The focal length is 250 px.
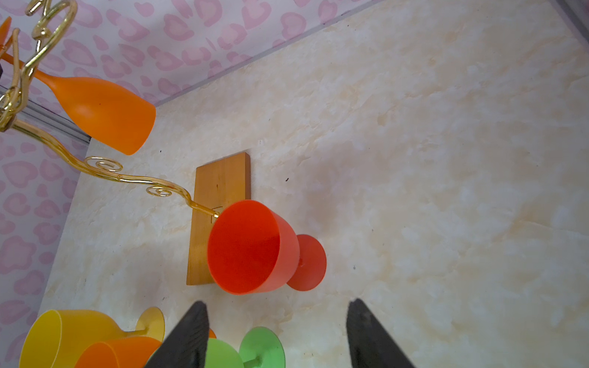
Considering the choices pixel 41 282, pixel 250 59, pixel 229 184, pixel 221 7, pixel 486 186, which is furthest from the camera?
pixel 41 282

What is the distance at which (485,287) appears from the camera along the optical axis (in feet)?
0.975

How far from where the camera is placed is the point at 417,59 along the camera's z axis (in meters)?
0.415

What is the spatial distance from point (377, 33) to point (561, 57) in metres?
0.247

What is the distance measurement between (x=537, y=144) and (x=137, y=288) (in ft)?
2.205

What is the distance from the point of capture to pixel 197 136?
565 millimetres

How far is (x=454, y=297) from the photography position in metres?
0.305

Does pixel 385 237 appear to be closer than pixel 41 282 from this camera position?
Yes

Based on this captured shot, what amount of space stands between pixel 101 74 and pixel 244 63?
386 mm

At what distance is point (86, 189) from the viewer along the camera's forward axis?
26.93 inches

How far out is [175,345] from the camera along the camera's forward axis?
71 millimetres

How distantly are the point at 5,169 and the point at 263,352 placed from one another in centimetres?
83.8

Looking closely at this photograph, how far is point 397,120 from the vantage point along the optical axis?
39.5 cm

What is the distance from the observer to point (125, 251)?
536 mm

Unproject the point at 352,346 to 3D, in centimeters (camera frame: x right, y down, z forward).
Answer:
(2.0, 5.3, 9.1)

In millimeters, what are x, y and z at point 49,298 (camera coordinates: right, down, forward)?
(-614, 269, 587)

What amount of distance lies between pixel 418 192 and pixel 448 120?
0.354 feet

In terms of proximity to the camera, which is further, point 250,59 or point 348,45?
point 250,59

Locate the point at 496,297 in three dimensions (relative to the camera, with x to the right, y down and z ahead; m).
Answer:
(0.214, 0.112, 0.292)

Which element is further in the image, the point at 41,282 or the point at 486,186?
the point at 41,282

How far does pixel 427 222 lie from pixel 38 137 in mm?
432

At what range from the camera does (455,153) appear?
351mm

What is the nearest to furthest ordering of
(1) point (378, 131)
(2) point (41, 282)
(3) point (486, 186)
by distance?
(3) point (486, 186)
(1) point (378, 131)
(2) point (41, 282)
